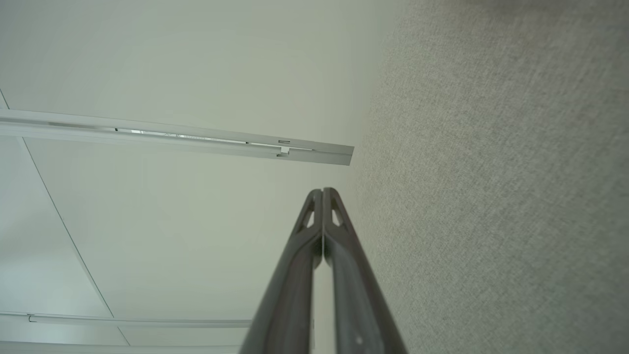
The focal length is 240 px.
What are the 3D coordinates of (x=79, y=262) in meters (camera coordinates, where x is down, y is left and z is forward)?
(0.340, 0.931, 0.921)

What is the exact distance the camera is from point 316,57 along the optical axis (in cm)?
62.6

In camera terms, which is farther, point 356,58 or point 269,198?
point 269,198

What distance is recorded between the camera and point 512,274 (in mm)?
131

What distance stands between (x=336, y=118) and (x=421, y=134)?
521 millimetres

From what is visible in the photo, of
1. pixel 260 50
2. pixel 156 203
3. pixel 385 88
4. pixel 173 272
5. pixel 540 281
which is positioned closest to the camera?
pixel 540 281

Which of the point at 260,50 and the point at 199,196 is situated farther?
the point at 199,196

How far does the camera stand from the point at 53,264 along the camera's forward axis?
0.910m

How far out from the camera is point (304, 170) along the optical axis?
0.812 meters

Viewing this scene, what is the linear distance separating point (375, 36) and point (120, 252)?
45.91 inches

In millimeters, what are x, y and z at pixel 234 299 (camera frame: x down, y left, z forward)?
(585, 383, 1149)

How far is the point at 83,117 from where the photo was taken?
2.184 ft

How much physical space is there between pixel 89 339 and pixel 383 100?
180.6 cm

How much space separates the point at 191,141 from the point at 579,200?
31.48 inches

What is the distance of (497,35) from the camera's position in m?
0.148

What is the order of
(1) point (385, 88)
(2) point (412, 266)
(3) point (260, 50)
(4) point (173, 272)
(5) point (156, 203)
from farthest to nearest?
(4) point (173, 272) > (5) point (156, 203) > (3) point (260, 50) > (1) point (385, 88) > (2) point (412, 266)

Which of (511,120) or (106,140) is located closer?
(511,120)

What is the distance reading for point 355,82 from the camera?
0.667m

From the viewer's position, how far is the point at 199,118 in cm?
69.6

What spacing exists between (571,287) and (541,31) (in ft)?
0.420

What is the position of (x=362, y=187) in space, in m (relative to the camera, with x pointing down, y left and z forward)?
(0.016, -0.069, 0.355)

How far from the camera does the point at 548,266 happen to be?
11.4 cm

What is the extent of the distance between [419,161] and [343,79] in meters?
0.509
